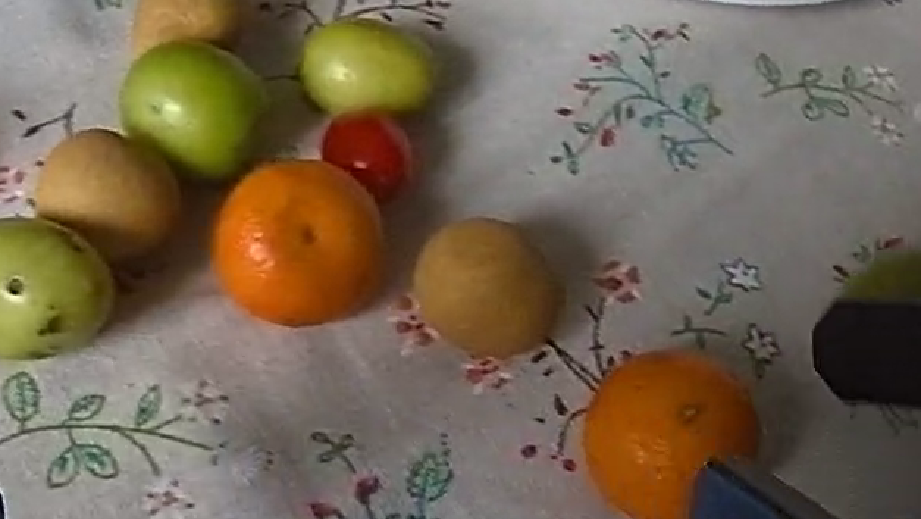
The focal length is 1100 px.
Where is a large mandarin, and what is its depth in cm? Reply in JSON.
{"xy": [297, 241], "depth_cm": 20.7}
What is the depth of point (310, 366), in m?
0.22
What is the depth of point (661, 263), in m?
0.24
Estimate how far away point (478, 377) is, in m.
0.22
